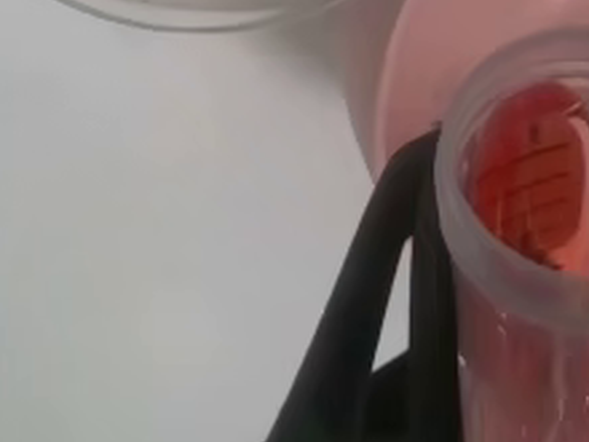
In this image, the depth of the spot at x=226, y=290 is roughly 31.8cm.
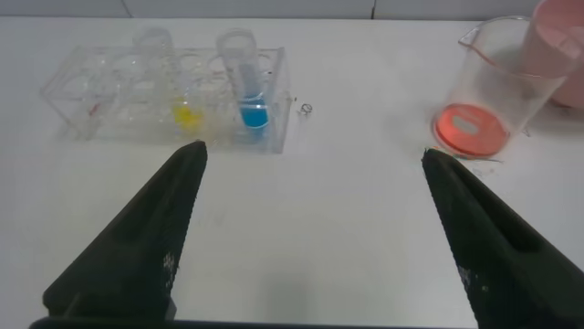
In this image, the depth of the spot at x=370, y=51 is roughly 40.3cm.
